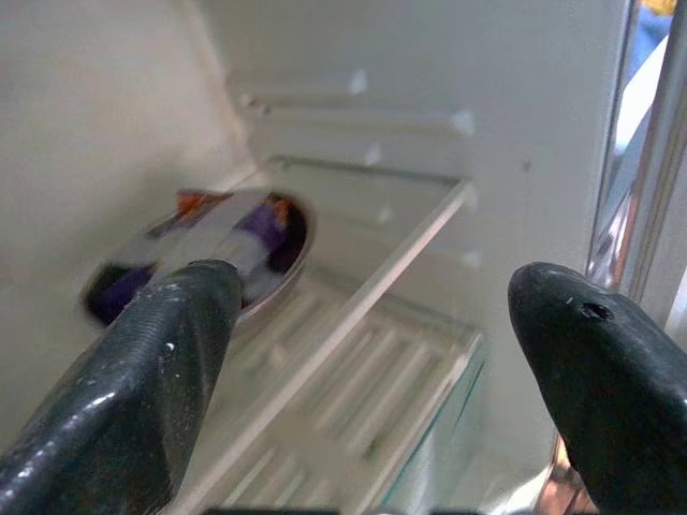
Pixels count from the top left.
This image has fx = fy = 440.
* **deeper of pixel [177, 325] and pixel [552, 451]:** Pixel [552, 451].
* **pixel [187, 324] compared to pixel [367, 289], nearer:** Pixel [187, 324].
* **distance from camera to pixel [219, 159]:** 0.450 m.
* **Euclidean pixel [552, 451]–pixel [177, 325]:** 0.552 m.
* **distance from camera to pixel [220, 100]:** 0.433 m.
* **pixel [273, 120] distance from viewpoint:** 0.419 m.
